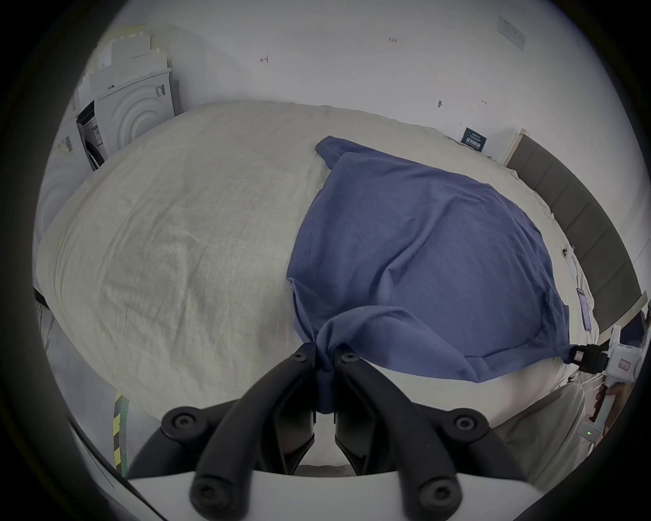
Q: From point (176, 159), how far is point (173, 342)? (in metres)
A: Just about 0.403 metres.
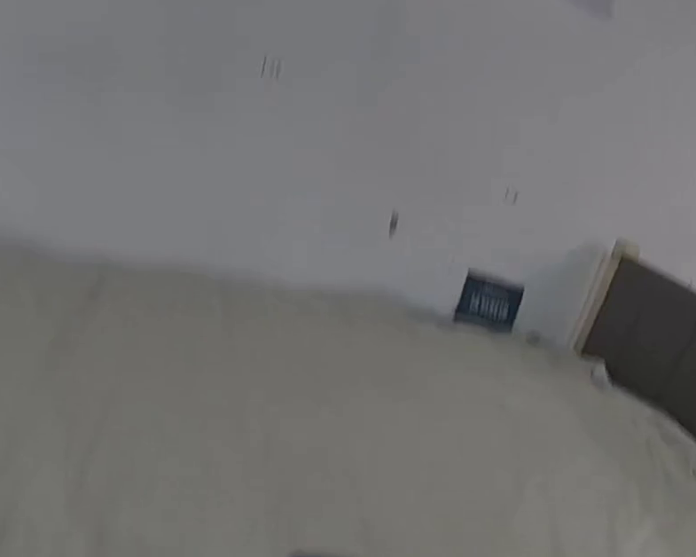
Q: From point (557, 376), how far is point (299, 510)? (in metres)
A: Just about 0.775 metres.
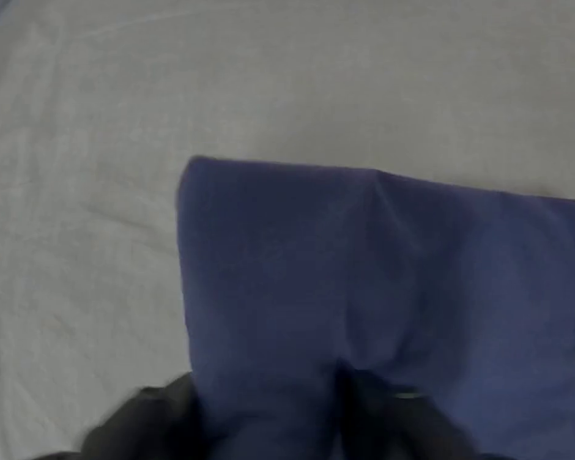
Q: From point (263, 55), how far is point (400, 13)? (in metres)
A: Just about 0.128 metres.
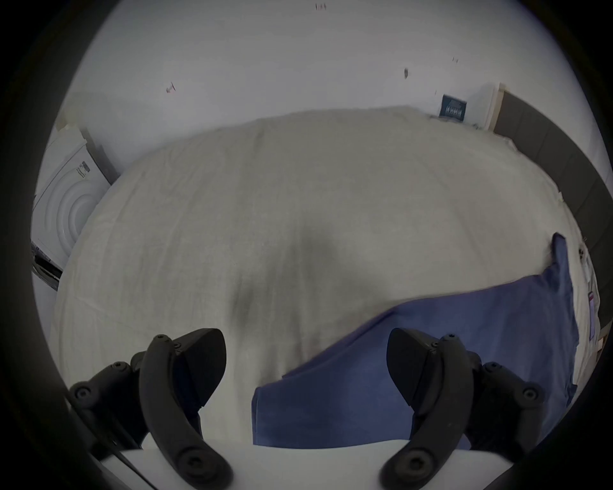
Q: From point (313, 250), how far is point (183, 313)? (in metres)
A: Just about 0.166 metres.
